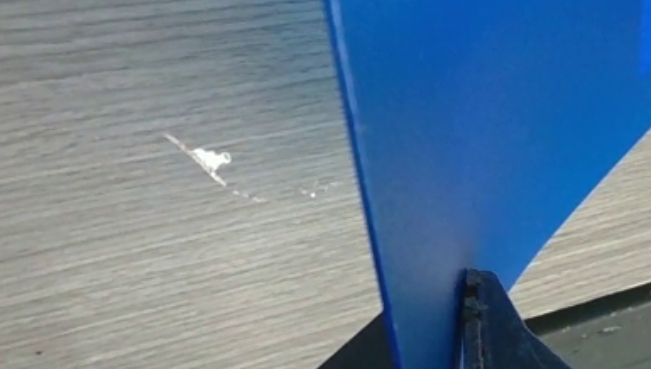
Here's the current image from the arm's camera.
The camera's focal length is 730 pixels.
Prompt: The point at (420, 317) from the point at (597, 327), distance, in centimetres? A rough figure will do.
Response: 24 centimetres

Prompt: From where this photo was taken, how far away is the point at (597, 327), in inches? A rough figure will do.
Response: 12 inches

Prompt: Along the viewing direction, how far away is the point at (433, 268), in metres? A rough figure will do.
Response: 0.11 metres

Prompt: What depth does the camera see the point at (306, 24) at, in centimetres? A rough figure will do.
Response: 21 centimetres

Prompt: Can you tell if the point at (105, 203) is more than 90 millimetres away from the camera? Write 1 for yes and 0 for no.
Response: 1

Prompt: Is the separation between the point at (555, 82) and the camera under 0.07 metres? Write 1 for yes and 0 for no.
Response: 0

